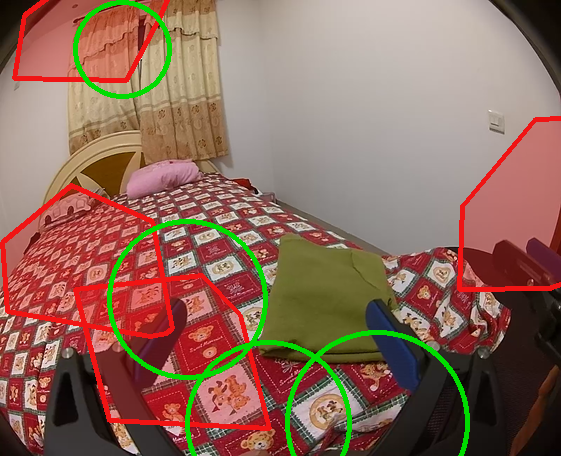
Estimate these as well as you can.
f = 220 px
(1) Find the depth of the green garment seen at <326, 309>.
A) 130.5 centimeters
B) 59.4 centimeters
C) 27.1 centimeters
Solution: C
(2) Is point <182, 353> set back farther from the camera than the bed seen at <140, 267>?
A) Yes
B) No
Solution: B
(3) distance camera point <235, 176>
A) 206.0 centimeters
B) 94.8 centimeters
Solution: A
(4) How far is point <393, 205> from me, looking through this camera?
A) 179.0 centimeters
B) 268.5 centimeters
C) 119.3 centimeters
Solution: C
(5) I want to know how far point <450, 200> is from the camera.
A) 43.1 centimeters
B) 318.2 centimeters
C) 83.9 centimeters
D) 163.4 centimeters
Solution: C
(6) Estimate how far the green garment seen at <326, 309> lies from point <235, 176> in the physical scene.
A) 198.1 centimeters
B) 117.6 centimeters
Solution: A
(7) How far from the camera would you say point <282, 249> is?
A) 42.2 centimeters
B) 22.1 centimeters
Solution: A
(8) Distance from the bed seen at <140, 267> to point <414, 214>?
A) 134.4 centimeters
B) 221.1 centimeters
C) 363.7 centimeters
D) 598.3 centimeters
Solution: A
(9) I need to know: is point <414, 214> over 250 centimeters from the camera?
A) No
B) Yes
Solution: A
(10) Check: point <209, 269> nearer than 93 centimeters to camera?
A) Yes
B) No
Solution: A
